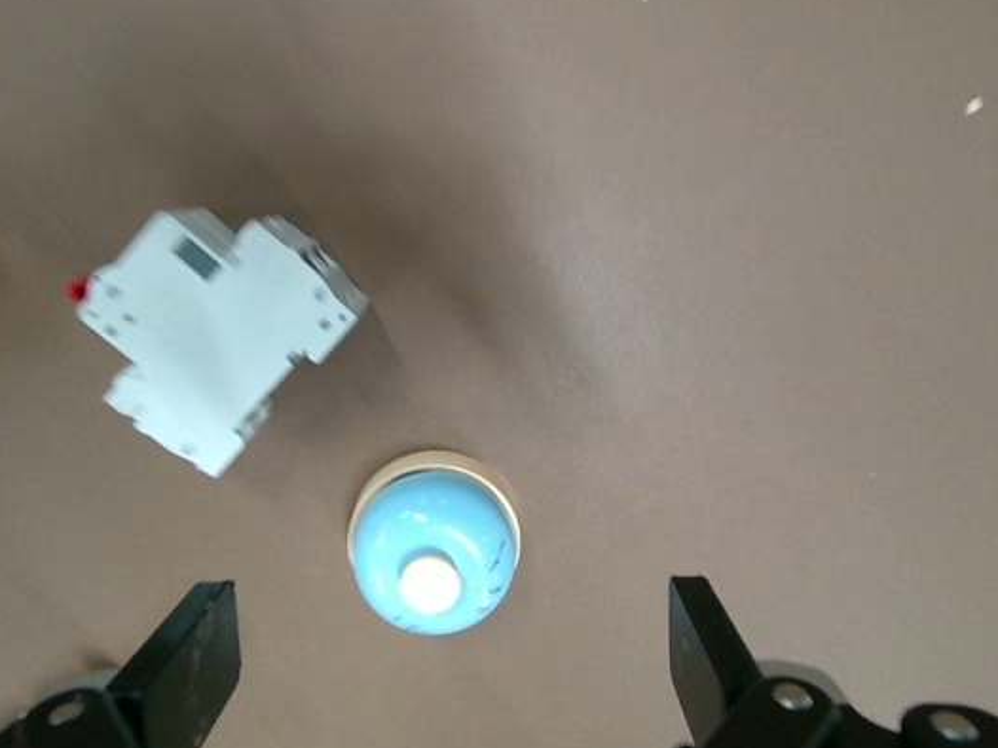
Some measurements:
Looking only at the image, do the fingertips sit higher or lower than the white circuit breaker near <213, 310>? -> lower
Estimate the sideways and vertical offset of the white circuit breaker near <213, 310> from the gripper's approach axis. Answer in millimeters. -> 78 millimeters left, 56 millimeters up
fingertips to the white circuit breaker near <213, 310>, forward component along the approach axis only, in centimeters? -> 7.1 centimeters
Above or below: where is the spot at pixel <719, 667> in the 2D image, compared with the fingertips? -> below
